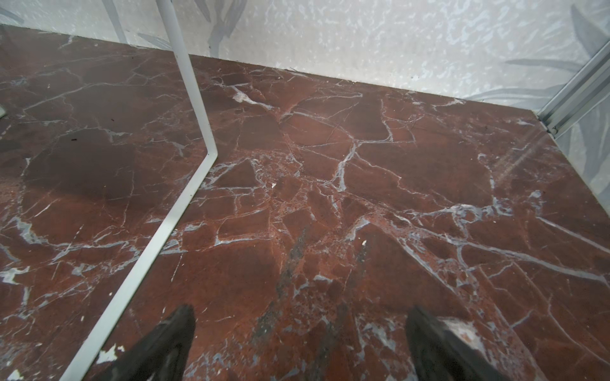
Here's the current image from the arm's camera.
Operator: In the direction the gripper is pointing, how far off is the shelf leg at (194, 98)?
a) 14 centimetres
b) 23 centimetres
c) 38 centimetres
d) 9 centimetres
Robot: a)
Operator: In the picture from the camera on the wrist, what's the up/down difference between the shelf leg at (194, 98) and the gripper's direction line?
a) up: 7 centimetres
b) down: 7 centimetres
Robot: a)
Operator: The shelf leg at (194, 98), relative to the gripper: left side or right side?
a) left
b) right
Robot: a)
